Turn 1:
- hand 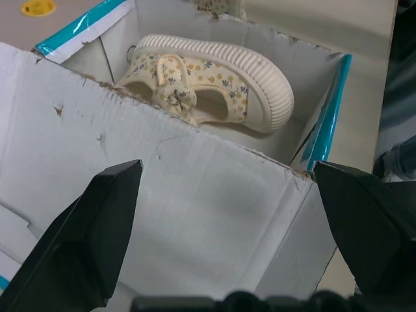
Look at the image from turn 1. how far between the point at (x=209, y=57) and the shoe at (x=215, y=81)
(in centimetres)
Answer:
2.1 centimeters.
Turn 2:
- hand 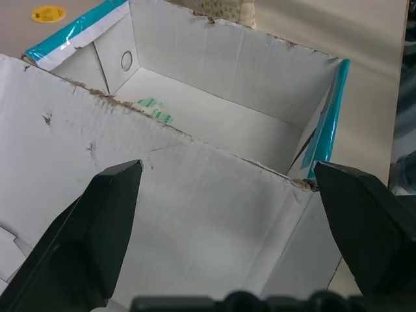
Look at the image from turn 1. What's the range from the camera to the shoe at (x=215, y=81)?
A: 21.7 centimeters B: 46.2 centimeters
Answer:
A: 21.7 centimeters
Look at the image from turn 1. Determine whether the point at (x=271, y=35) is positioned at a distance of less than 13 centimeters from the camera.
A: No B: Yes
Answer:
A: No
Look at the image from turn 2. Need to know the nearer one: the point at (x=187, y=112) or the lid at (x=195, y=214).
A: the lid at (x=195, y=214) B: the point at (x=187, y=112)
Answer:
A: the lid at (x=195, y=214)
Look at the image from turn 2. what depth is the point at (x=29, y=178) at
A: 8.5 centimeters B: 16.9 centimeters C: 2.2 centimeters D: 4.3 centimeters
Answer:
B: 16.9 centimeters
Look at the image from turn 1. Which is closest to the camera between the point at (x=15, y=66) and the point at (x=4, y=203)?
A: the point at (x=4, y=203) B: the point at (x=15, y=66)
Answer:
B: the point at (x=15, y=66)
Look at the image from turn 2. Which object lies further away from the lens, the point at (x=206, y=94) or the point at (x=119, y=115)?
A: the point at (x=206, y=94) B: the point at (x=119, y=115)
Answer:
A: the point at (x=206, y=94)
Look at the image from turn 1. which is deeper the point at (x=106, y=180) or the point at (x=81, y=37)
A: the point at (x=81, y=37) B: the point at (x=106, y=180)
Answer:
A: the point at (x=81, y=37)
